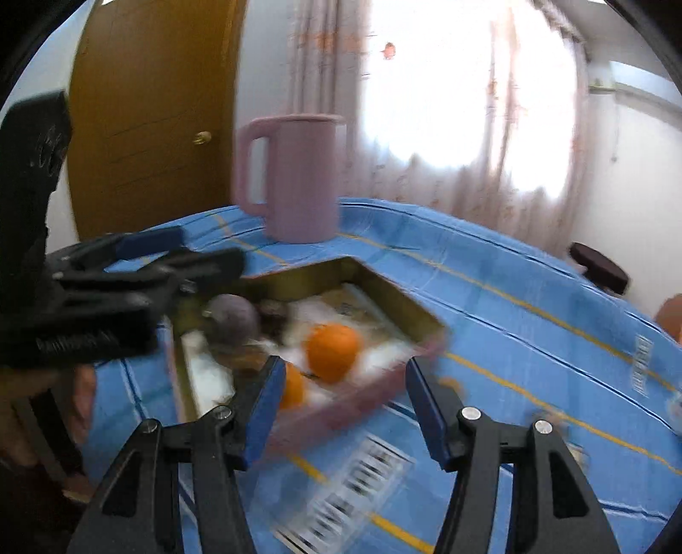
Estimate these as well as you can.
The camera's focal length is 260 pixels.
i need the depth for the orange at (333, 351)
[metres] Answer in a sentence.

The orange at (333, 351) sits 0.185 meters from the camera.

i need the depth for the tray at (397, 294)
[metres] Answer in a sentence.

The tray at (397, 294) sits 0.240 meters from the camera.

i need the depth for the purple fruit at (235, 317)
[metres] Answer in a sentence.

The purple fruit at (235, 317) sits 0.192 meters from the camera.

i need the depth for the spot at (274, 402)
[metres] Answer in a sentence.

The spot at (274, 402) sits 0.097 meters from the camera.

